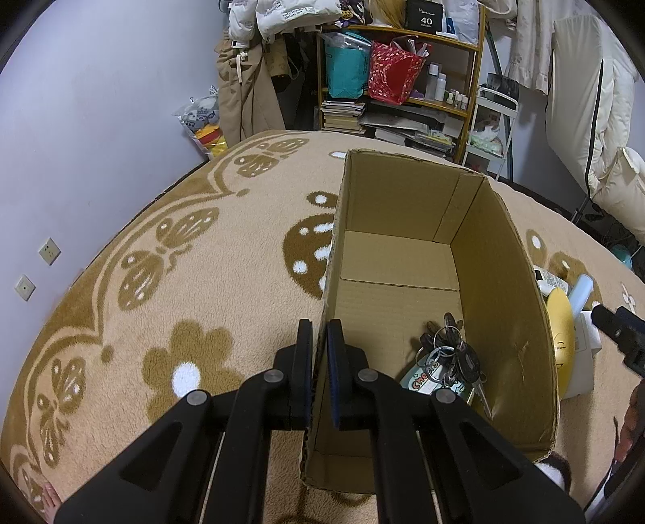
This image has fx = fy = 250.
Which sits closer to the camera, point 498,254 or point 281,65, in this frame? Point 498,254.
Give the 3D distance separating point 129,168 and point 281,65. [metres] 0.82 m.
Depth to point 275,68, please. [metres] 0.85 m.
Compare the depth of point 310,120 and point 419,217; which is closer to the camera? Point 419,217.
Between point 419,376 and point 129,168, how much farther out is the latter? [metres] 0.63 m.
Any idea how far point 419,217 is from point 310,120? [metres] 1.08 m.
